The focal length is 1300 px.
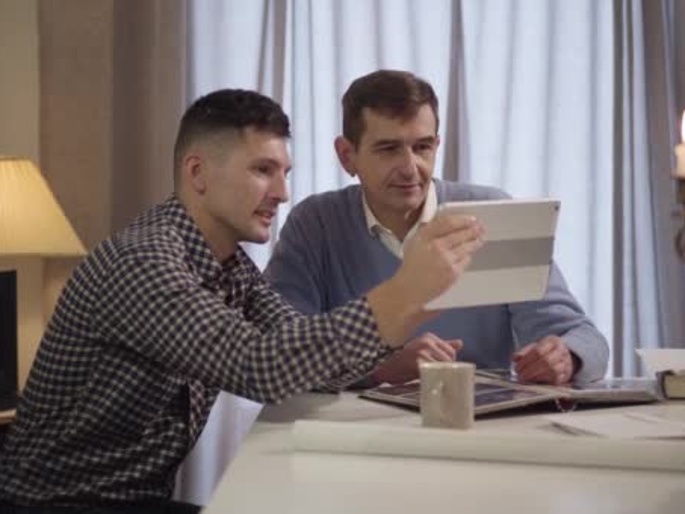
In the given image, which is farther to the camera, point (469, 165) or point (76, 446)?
point (469, 165)

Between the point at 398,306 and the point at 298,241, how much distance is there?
83cm

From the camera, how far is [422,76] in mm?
3476

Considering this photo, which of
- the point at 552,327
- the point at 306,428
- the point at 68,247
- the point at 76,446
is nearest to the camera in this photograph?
the point at 306,428

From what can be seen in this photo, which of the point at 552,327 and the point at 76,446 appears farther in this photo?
the point at 552,327

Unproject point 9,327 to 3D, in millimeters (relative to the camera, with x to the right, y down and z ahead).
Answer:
(-806, 170, 3171)

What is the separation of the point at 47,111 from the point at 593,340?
179cm

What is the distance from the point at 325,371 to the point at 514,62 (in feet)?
6.25

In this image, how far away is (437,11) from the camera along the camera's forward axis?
11.4 feet

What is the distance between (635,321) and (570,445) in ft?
6.60

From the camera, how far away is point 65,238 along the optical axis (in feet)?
10.4

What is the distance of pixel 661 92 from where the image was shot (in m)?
3.36

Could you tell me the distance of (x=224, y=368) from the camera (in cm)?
173

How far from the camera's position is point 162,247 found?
1852 millimetres

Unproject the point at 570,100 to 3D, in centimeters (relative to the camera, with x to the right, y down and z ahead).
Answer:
(61, -42, 344)

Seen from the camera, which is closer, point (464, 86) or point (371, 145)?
point (371, 145)

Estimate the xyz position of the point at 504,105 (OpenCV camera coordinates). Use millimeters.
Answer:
(431, -405, 3450)

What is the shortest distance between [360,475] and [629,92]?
87.4 inches

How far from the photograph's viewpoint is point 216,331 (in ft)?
5.69

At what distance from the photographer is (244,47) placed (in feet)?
11.5

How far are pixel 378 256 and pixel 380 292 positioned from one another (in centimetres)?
80

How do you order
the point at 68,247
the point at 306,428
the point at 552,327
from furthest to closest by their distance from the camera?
the point at 68,247 → the point at 552,327 → the point at 306,428

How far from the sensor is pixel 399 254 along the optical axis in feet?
8.31
